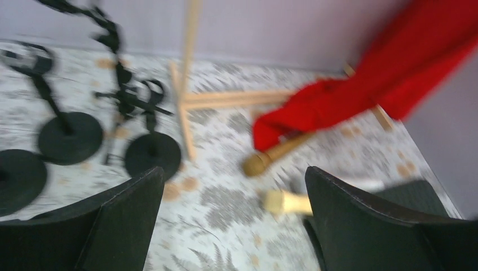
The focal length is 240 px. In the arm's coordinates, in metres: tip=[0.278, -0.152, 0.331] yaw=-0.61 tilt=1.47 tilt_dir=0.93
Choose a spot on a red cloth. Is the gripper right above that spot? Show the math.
Red cloth: pixel (427, 40)
Going straight down, the gripper lands at: (185, 252)
Gap right in the picture ~ 0.338 m
Gap up in the picture ~ 0.296 m
Picture right, in the arm's axes = (cos(yaw), sin(yaw)) = (cos(-0.61), sin(-0.61)) = (0.820, -0.573)
Picture up, in the arm's axes = (-sin(yaw), cos(yaw)) = (0.573, 0.820)
Move = gap right * picture right + gap up * picture up = 0.338 * (0.820, -0.573) + 0.296 * (0.573, 0.820) = (0.447, 0.049) m
New position = tip + move = (0.278, -0.152) + (0.447, 0.049) = (0.725, -0.103) m
Distance to move = sqrt(0.447**2 + 0.049**2) = 0.450 m
Lined up (within 0.02 m)? 0.450 >= 0.02, so no
